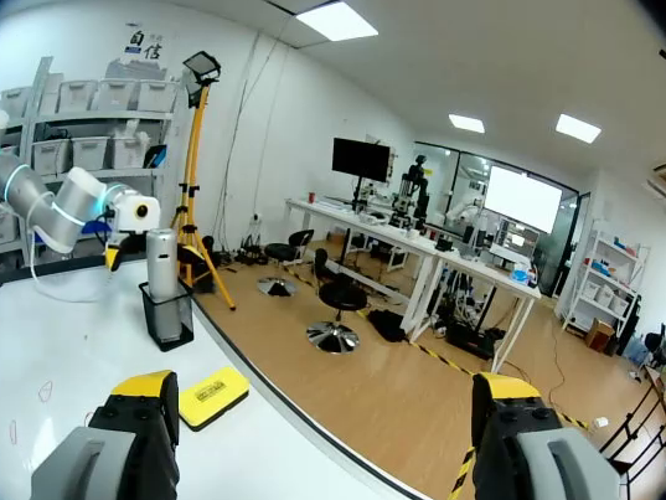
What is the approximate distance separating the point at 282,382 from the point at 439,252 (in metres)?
1.31

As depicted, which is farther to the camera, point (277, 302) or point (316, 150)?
point (316, 150)

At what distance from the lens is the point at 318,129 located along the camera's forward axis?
3341 millimetres

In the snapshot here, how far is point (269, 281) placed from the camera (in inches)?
94.90

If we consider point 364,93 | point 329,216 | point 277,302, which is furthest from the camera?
point 364,93

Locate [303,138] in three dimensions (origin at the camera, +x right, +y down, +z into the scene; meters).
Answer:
(-0.382, -1.472, 3.209)

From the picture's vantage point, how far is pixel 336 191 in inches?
159.23

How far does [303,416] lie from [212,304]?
175.9cm

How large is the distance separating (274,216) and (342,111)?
1.93 m

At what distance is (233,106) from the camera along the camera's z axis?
2.34 meters

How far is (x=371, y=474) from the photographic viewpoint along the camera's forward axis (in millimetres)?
227

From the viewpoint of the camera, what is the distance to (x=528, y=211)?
5.109 ft

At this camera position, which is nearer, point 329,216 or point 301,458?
point 301,458

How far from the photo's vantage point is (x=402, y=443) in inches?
38.98

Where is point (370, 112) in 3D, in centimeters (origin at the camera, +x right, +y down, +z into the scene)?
(65.4, -239.5, 407.1)

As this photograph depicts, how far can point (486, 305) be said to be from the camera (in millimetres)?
1962

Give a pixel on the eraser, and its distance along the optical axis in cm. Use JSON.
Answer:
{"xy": [212, 393], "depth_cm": 27.5}

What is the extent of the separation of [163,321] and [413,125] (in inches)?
236.43

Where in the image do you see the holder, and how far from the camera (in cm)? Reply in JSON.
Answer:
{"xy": [170, 315], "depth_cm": 34.4}
